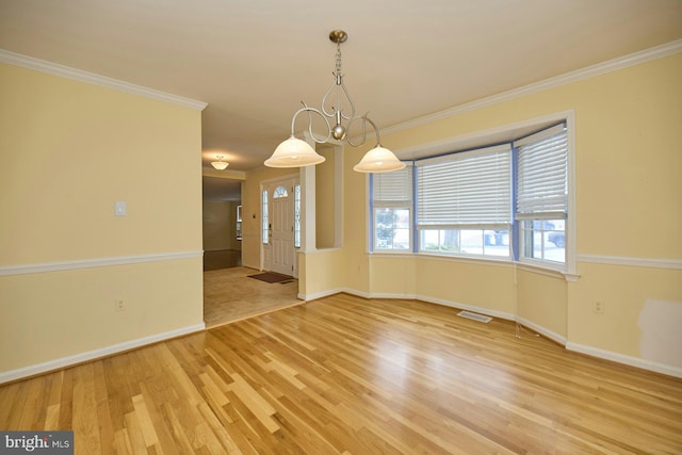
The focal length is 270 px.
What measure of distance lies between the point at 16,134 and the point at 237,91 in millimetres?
1808

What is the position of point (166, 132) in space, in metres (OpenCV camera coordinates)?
(-1.87, -1.02, 2.95)

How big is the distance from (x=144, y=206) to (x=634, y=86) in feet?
15.3

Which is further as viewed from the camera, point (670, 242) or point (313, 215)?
point (313, 215)

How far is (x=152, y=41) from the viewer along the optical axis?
2.07 m

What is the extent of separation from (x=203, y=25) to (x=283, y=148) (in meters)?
1.09

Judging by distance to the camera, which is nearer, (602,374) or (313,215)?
(602,374)

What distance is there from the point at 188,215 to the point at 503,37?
11.1 ft

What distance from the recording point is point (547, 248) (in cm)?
308

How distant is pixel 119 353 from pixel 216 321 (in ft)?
3.21

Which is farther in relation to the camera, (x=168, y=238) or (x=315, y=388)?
(x=168, y=238)

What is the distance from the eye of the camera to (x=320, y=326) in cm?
325

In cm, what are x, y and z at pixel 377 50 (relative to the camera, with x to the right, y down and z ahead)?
(30, -142, 221)

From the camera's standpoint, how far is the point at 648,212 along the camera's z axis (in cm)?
231

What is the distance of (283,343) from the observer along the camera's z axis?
111 inches

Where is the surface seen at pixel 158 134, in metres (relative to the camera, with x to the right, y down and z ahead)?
(-1.92, -0.98, 2.89)

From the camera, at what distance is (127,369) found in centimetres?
236

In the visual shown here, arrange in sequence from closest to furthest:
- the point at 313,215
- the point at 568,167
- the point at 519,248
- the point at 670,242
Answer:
the point at 670,242 → the point at 568,167 → the point at 519,248 → the point at 313,215

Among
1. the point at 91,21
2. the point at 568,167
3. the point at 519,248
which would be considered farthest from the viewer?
the point at 519,248

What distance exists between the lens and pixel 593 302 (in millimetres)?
2564

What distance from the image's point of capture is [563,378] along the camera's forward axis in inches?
85.9

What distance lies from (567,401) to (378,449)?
1.42m

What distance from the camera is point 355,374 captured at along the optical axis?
7.39 feet
